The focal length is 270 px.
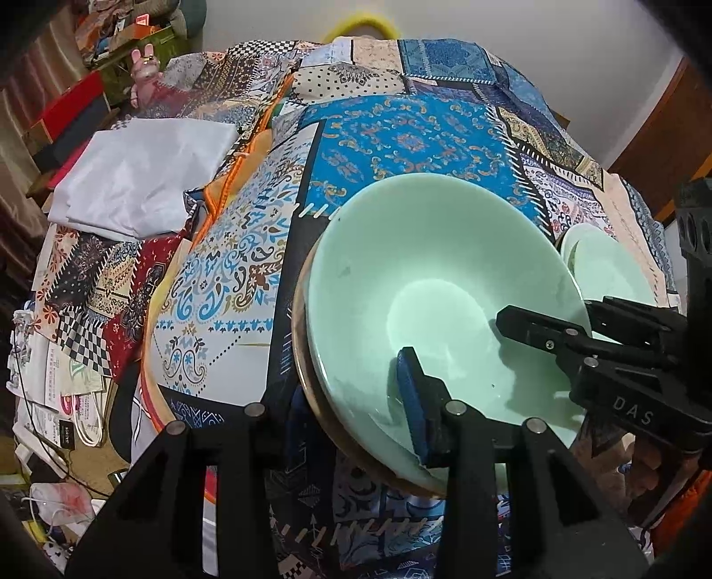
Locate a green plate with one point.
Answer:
(610, 271)

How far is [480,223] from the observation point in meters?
0.143

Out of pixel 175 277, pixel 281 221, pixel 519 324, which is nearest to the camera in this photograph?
pixel 519 324

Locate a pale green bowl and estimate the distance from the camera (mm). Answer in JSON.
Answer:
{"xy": [426, 276], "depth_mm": 153}

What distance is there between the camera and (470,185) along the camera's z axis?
13.4cm

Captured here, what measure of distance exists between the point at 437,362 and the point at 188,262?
203 mm

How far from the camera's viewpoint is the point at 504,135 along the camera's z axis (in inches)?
10.61

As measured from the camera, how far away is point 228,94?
566mm

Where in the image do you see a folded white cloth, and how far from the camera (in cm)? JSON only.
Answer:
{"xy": [142, 177], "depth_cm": 36.7}

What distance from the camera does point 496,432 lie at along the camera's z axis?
67mm

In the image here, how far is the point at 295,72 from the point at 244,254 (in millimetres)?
462

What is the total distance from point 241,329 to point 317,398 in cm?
8.2

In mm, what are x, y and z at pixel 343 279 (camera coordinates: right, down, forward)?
(-6, -4, 111)

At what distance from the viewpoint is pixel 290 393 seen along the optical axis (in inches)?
3.39

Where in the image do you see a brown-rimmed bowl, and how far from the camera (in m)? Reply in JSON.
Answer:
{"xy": [307, 356], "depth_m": 0.091}

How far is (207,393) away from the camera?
0.134 m

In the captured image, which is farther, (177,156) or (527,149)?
(177,156)

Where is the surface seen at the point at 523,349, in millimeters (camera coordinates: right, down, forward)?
(98, 36, 137)

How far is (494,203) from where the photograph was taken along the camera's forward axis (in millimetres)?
136

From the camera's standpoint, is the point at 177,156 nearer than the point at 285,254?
No

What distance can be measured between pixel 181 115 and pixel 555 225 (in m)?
0.795
